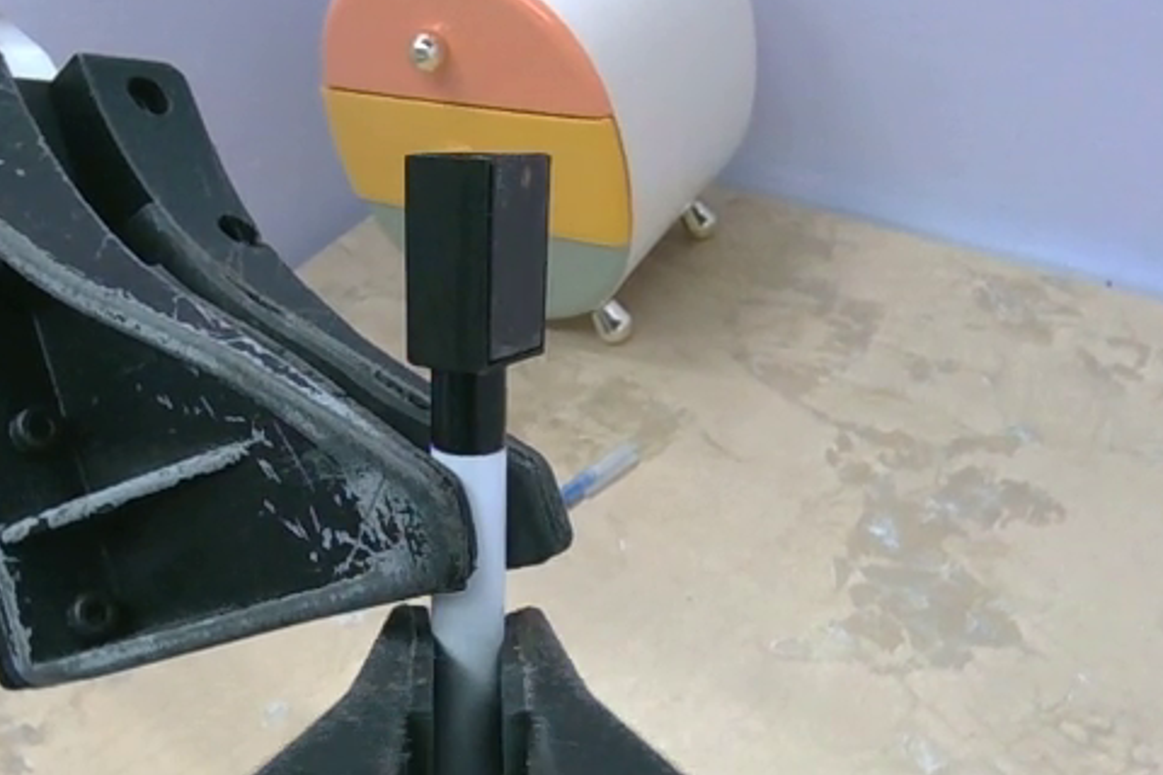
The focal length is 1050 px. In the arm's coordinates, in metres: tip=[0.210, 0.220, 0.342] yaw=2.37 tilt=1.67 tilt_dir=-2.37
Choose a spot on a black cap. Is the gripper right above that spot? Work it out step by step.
Black cap: pixel (478, 253)
Spot straight below the gripper: (471, 629)
Offset right in the image ≈ 0.016 m
Offset up in the image ≈ 0.001 m
Image right, in the arm's axes = (cos(yaw), sin(yaw)) = (cos(2.37), sin(2.37)) = (-0.717, 0.697)
Image up, in the arm's axes = (-sin(yaw), cos(yaw)) = (-0.697, -0.717)
Move = offset right × image right + offset up × image up = 0.016 × (-0.717, 0.697) + 0.001 × (-0.697, -0.717) = (-0.012, 0.010) m
New position = tip + move = (0.210, 0.220) + (-0.012, 0.010) = (0.198, 0.230) m
Length of the move = √((-0.012)² + 0.010²) = 0.016 m
Lined up (within 0.02 m)? 0.016 < 0.02, so yes
